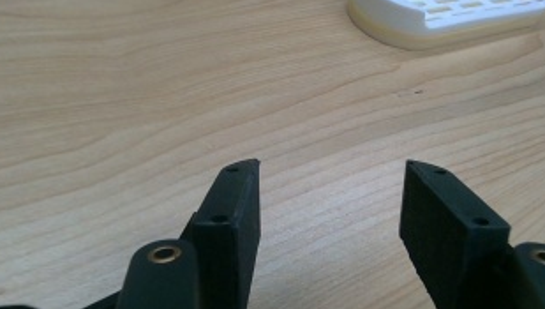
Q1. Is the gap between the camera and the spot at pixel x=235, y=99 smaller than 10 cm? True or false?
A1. false

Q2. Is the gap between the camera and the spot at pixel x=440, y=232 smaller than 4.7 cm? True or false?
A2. false

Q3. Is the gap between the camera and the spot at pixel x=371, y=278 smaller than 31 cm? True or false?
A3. true

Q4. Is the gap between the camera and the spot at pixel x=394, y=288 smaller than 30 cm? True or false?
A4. true

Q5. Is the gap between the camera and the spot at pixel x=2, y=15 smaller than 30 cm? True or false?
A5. true

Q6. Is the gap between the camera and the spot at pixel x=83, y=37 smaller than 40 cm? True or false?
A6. true

